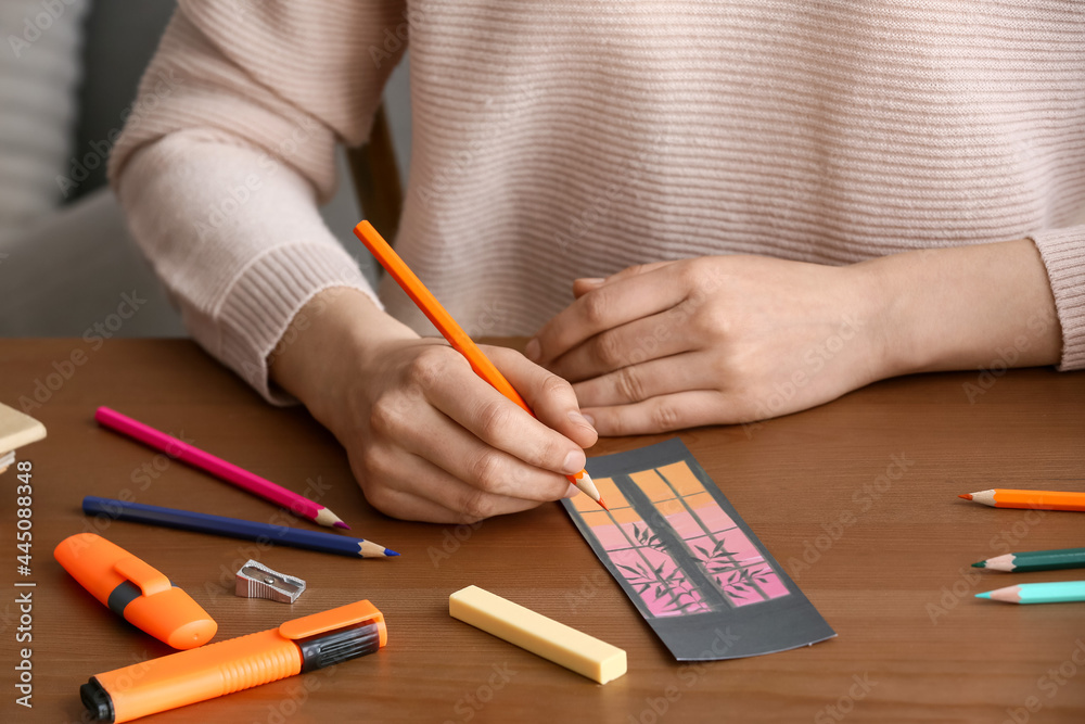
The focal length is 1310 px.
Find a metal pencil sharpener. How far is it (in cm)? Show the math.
Position in the image: (267, 583)
Opposite edges: (238, 576), (304, 589)
Size in the image = √((304 - 238)² + (589 - 576)²) = 67 px
Actual size ≈ 3.0 cm
Distance from the camera = focal length · actual size / size in the image = 1310 · 3.0 / 67 = 58.7 cm
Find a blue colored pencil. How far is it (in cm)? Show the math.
Position in the image: (234, 528)
Opposite edges: (83, 504), (397, 554)
Size in the image = √((397 - 83)² + (554 - 504)²) = 318 px
Actual size ≈ 15.2 cm
Distance from the camera = focal length · actual size / size in the image = 1310 · 15.2 / 318 = 62.6 cm
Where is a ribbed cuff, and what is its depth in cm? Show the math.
Position in the image: (278, 306)
Opposite edges: (228, 365), (330, 245)
Size in the image = √((330 - 228)² + (365 - 245)²) = 157 px
Actual size ≈ 9.3 cm
Distance from the camera = focal length · actual size / size in the image = 1310 · 9.3 / 157 = 77.6 cm
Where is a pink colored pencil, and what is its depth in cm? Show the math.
Position in the image: (218, 468)
Opposite edges: (94, 411), (348, 526)
Size in the image = √((348 - 94)² + (526 - 411)²) = 279 px
Actual size ≈ 14.4 cm
Distance from the camera = focal length · actual size / size in the image = 1310 · 14.4 / 279 = 67.6 cm
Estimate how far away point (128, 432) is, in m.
0.72
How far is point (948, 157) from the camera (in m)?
0.81
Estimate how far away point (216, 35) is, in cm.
89.0
